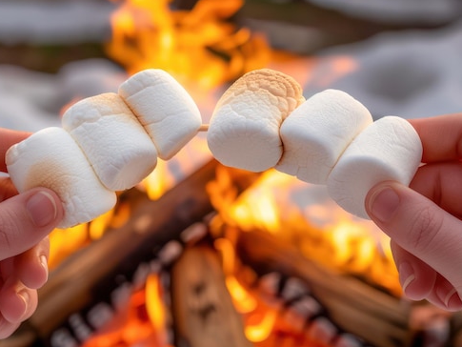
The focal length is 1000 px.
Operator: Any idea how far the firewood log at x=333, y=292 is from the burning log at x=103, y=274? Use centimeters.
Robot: I get 29.0 cm.
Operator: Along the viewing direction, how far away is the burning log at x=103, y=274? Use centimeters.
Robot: Looks like 125.0 cm.
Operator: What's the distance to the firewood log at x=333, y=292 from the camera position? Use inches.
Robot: Maybe 49.3 in.
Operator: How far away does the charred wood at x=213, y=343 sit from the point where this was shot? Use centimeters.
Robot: About 114.7 cm from the camera.
